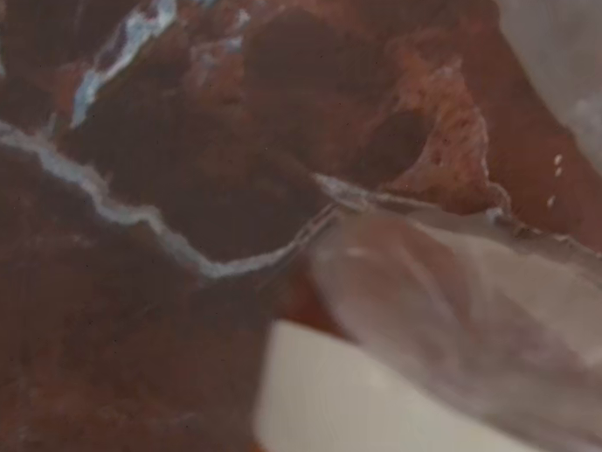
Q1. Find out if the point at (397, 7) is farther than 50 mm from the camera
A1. Yep

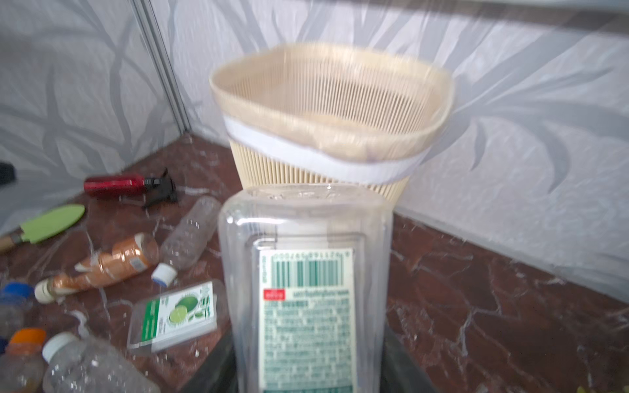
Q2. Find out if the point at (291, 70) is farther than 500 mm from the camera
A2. Nope

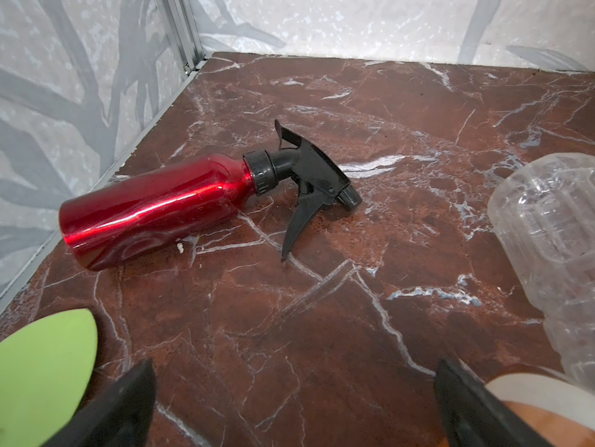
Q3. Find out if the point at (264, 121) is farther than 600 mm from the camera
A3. Nope

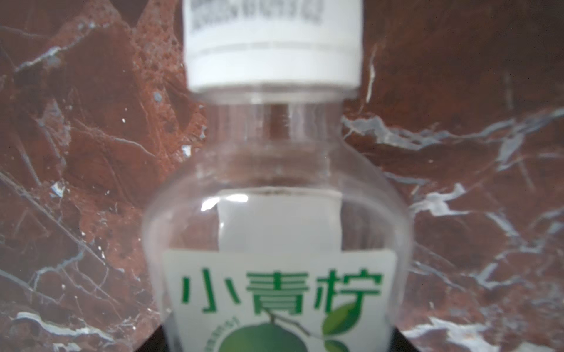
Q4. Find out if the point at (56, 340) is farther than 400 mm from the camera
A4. Nope

